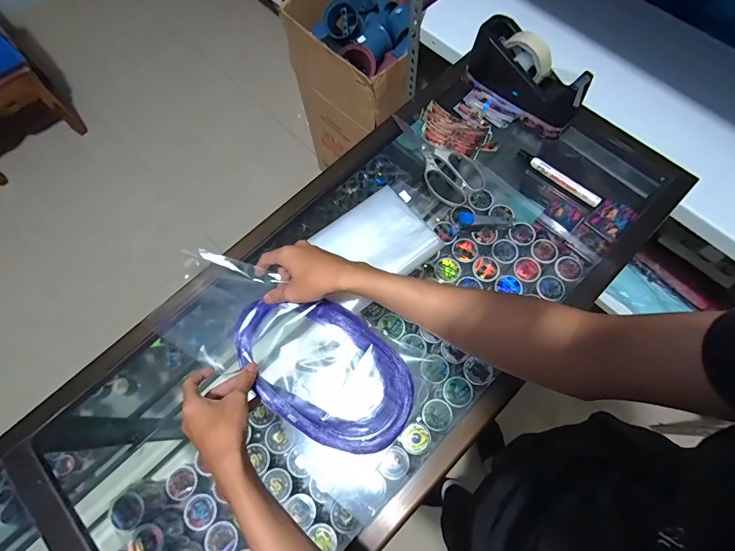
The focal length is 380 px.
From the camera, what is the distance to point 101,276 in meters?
2.39

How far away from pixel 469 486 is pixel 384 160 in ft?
3.58

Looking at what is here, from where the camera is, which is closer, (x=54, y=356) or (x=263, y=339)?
(x=263, y=339)

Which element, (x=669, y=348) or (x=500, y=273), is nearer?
(x=669, y=348)

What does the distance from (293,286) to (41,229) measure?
2480 millimetres

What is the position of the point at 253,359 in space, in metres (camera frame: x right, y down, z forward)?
(-0.152, 0.112, 0.506)

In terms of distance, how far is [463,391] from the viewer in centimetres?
71.6

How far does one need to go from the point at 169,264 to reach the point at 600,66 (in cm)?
257.9

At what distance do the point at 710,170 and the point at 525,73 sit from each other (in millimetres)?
466

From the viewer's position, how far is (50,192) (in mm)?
2201

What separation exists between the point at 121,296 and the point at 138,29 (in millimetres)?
1541

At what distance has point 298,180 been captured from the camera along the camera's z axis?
2.17 m

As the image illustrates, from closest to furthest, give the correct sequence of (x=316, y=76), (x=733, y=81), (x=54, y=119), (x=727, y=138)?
(x=727, y=138) → (x=733, y=81) → (x=316, y=76) → (x=54, y=119)

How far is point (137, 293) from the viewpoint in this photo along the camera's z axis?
8.125ft

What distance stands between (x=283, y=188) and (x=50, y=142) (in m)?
1.34

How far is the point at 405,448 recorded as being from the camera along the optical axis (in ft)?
2.25

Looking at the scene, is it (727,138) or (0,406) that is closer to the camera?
(727,138)

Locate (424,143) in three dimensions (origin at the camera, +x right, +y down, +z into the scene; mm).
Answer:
(95, -220, 631)

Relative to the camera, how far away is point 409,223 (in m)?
0.58

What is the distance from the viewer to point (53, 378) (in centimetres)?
210.7

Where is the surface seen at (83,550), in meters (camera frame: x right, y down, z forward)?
(-0.353, 0.342, 0.471)

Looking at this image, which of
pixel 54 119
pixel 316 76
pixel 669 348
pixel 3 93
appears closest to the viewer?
pixel 669 348

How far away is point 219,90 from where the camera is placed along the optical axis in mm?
2084
